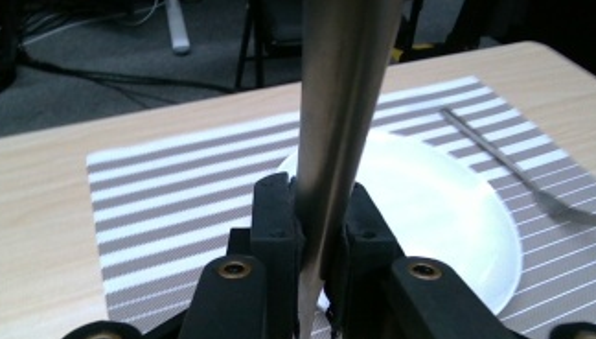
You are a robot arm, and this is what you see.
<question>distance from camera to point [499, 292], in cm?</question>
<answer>28.5</answer>
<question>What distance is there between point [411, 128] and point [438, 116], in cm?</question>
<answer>4.1</answer>
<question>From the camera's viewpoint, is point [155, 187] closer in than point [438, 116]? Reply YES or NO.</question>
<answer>YES.</answer>
